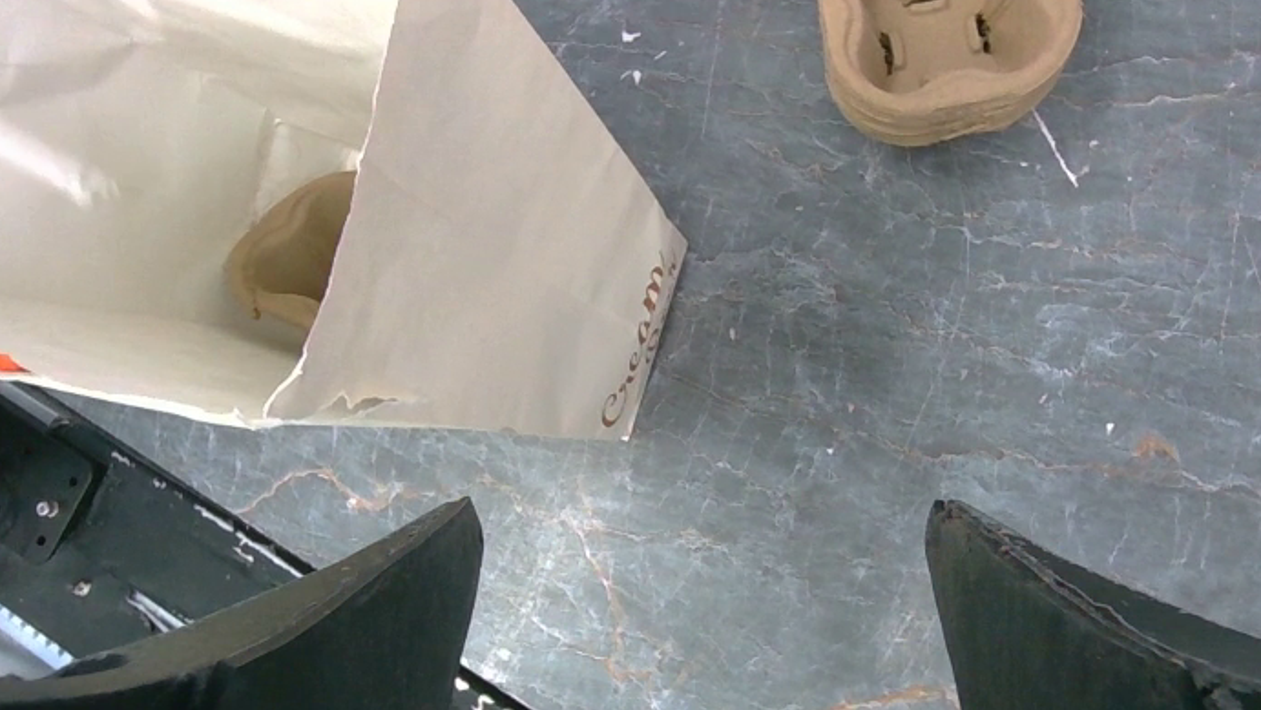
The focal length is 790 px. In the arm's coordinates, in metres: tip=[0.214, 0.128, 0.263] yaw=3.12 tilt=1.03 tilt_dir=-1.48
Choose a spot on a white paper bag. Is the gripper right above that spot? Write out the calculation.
White paper bag: at (152, 104)
Where the gripper would land: (798, 527)
Error right in the image ≈ -0.255 m
Error up in the image ≈ 0.172 m
Image right, in the arm's axes = (cos(yaw), sin(yaw)) = (cos(3.12), sin(3.12)) = (-1.000, 0.022)
Image up, in the arm's axes = (-sin(yaw), cos(yaw)) = (-0.022, -1.000)
Move = error right · image right + error up · image up = -0.255 · (-1.000, 0.022) + 0.172 · (-0.022, -1.000) = (0.251, -0.178) m
New position = tip + move = (0.214, 0.128) + (0.251, -0.178) = (0.465, -0.050) m
Length of the move = √(0.251² + (-0.178)²) = 0.308 m
Lined up (within 0.02 m)? 0.308 ≥ 0.02, so no
